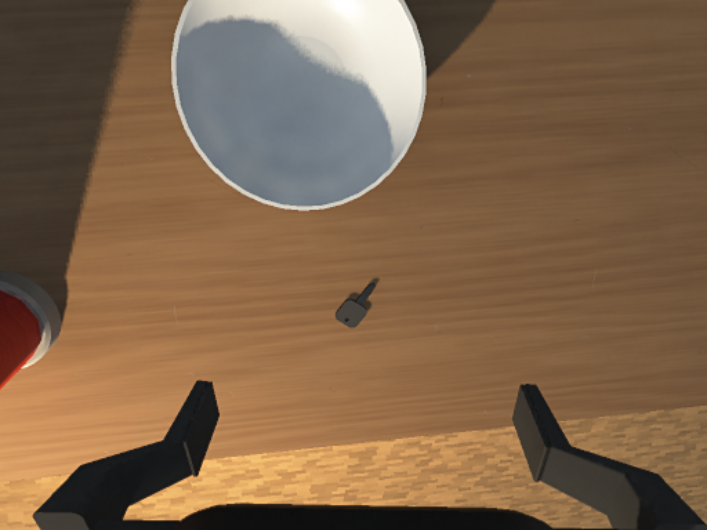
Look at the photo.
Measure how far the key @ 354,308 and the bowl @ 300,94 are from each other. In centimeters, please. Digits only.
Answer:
19.2
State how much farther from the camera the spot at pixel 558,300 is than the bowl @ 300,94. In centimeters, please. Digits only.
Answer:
9.7
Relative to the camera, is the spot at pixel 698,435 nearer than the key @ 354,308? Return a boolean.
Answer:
false
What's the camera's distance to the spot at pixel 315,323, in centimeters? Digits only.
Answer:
42.3
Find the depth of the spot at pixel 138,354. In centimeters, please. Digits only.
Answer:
41.7
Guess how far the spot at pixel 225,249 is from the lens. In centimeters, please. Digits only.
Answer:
38.7
